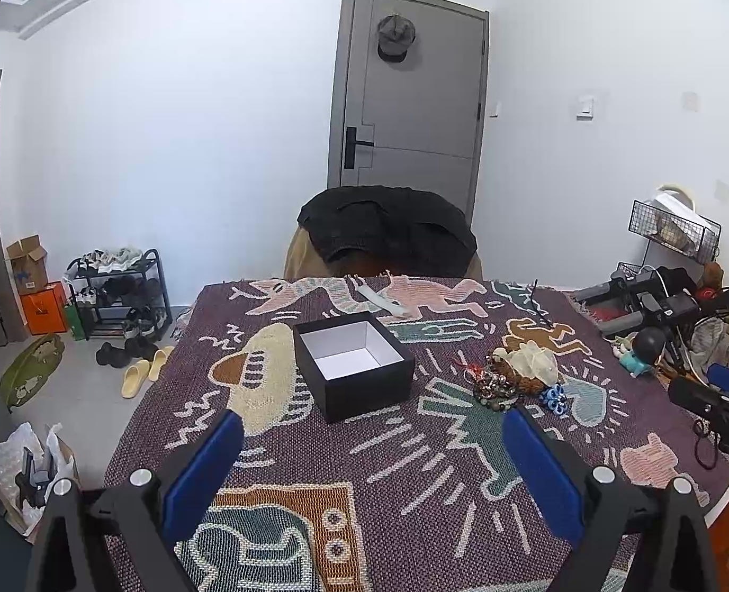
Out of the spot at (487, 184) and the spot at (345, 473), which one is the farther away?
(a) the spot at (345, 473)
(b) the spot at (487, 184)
b
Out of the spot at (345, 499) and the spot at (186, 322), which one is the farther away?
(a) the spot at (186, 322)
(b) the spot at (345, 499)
a
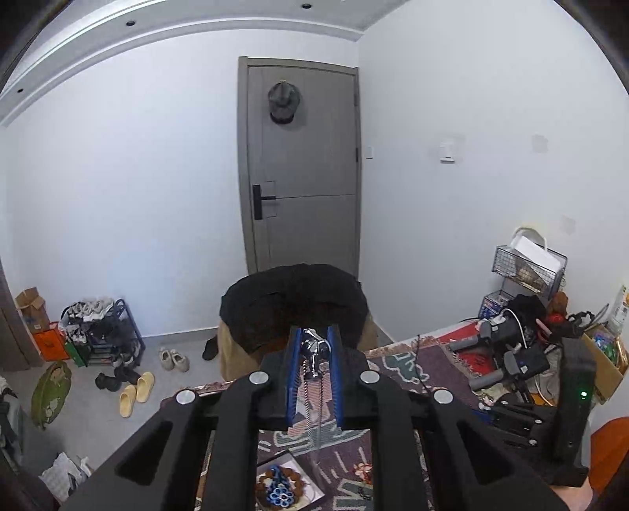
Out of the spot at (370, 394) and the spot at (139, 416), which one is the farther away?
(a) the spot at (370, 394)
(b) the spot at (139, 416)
b
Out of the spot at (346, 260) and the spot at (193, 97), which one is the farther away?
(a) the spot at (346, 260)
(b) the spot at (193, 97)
a
